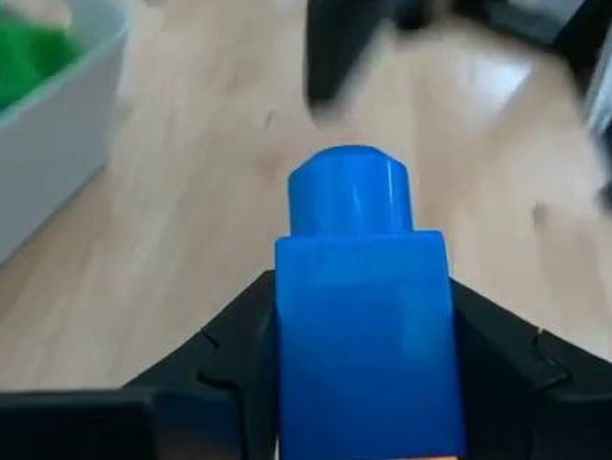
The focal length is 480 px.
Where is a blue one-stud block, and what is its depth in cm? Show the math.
Location: (368, 353)
Opposite edges: (277, 306), (451, 300)
Apparent span = √((451 - 277)² + (306 - 300)²) = 174 px
Physical span ≈ 3.1 cm
Depth = focal length · physical span / apparent span = 480 · 3.1 / 174 = 8.6 cm
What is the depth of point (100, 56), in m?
0.192
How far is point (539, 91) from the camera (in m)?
0.470
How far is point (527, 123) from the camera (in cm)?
42.4
